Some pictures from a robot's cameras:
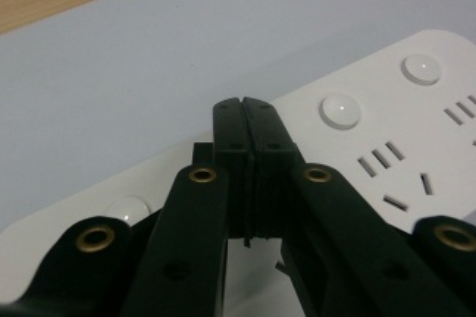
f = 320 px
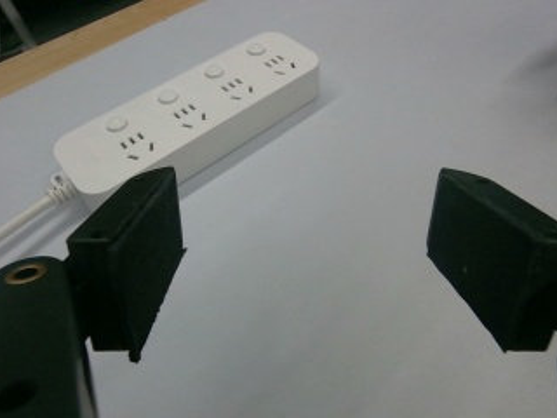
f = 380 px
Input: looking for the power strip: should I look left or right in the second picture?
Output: left
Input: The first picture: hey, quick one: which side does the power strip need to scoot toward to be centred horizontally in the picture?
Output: left
